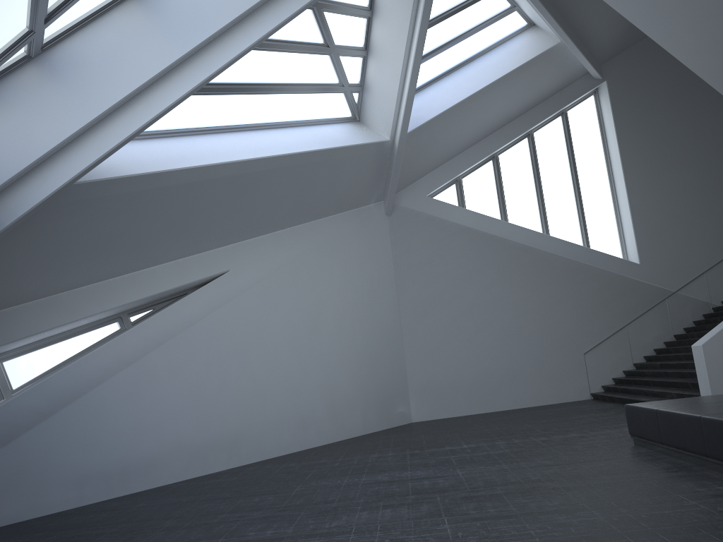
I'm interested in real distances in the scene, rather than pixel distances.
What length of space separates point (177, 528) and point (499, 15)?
14766 mm

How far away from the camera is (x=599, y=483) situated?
262 inches

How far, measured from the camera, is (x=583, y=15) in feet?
56.1

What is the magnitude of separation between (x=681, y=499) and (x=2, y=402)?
8538mm

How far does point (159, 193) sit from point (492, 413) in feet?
34.1

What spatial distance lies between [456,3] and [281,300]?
27.9ft

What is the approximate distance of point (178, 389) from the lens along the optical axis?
10.5 meters

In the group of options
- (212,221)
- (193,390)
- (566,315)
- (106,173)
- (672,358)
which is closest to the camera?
(106,173)

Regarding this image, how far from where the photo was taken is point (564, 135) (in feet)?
64.2

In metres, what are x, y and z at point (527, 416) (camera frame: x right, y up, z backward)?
(3.90, -3.42, -14.74)

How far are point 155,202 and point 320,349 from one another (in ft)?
17.3

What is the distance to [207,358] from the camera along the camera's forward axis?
36.6ft

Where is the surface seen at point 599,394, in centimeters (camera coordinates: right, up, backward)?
(641, -332, -1690)

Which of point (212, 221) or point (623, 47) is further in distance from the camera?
point (623, 47)

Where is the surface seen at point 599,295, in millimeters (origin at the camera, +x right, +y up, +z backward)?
(6897, -707, -18176)

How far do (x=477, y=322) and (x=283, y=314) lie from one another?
6.41m

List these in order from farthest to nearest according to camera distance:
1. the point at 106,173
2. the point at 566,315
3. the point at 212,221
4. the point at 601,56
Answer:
the point at 601,56 > the point at 566,315 > the point at 212,221 > the point at 106,173

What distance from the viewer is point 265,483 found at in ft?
29.7

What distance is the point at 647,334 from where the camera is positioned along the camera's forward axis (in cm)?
1827

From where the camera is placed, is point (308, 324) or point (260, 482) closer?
point (260, 482)

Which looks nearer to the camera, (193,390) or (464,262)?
(193,390)

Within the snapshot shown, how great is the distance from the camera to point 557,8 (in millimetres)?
16083

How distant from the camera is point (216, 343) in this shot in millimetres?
11390
